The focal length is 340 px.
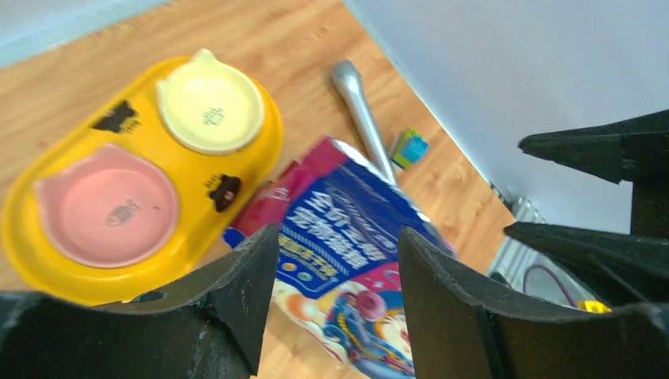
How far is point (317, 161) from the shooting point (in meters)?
0.238

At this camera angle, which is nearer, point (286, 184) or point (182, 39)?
point (286, 184)

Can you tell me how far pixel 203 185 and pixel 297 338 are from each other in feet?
0.797

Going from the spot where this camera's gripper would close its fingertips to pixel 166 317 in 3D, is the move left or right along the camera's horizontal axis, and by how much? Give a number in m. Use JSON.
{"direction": "left", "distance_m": 0.026}

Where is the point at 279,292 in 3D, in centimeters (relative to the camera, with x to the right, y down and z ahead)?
(-6.4, 10.5, 36.0)

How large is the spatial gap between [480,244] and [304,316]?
44.1cm

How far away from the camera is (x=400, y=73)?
752 millimetres

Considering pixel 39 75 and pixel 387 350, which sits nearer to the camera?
pixel 387 350

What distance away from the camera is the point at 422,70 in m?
0.730

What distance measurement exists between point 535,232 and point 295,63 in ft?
1.651

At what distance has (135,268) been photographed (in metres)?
0.372

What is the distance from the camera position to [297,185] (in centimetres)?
28.1

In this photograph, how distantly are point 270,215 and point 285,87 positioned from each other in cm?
28.9

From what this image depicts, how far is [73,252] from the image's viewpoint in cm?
35.3

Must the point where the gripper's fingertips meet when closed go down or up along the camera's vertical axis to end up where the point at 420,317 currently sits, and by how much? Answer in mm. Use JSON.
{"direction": "down", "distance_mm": 22}

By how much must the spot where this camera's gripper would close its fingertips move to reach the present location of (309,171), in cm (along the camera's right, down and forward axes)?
(-2.2, -3.4, 11.2)

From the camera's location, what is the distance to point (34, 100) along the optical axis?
40.1 centimetres

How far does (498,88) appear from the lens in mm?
655

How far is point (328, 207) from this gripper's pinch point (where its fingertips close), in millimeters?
141

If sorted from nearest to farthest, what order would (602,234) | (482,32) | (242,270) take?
(242,270) → (602,234) → (482,32)

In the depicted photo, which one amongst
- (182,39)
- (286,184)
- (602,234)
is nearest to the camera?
(602,234)

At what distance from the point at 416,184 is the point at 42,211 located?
53.3cm

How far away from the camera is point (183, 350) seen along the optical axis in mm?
59

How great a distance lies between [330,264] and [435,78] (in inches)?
21.45

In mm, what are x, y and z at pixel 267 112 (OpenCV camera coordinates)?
(-106, -115, 490)

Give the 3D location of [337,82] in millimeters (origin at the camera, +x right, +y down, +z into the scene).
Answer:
(-6, -187, 578)

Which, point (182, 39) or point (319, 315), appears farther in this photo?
point (182, 39)
